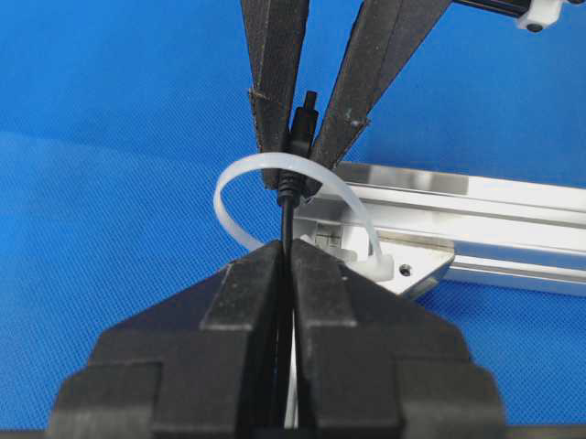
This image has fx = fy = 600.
Q: Is pixel column 468, row 363 less than 4 cm away from where the picture was taken? Reply YES or NO.
A: NO
Q: From pixel column 237, row 118, how far is pixel column 468, row 363? A rough figure will do.
A: 20 cm
Q: For this photo, is pixel column 482, row 282 or pixel column 333, row 318 closer to the camera?
A: pixel column 333, row 318
Q: depth of pixel column 90, row 335
A rough figure will do.
A: 21 cm
Q: Report the depth value at pixel column 488, row 331. A rough figure will do.
A: 21 cm
Q: depth from camera for pixel column 490, row 369
A rough figure will do.
A: 20 cm
Q: What distance separates pixel column 237, row 118 from the camera? A rough figure will do.
A: 26 cm
